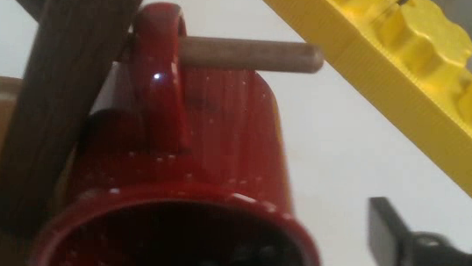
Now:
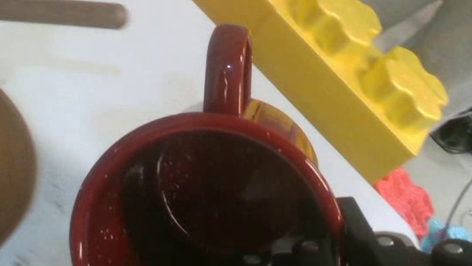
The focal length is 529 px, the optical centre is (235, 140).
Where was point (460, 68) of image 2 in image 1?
out of view
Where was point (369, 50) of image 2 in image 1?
[461, 72]
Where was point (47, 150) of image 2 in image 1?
hidden
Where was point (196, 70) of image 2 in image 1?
[302, 99]
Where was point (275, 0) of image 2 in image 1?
[358, 23]
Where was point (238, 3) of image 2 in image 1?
[319, 27]
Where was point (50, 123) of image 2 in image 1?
hidden
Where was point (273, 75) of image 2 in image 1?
hidden
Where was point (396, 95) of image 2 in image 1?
out of view
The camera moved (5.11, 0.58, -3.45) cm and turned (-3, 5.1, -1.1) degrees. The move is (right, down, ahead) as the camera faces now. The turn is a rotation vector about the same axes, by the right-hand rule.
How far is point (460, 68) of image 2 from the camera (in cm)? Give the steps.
In image 1: out of view, so can't triangulate
Estimated depth ≈ 83.2 cm
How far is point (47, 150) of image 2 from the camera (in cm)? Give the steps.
In image 1: hidden, so can't triangulate
Estimated depth ≈ 34.3 cm
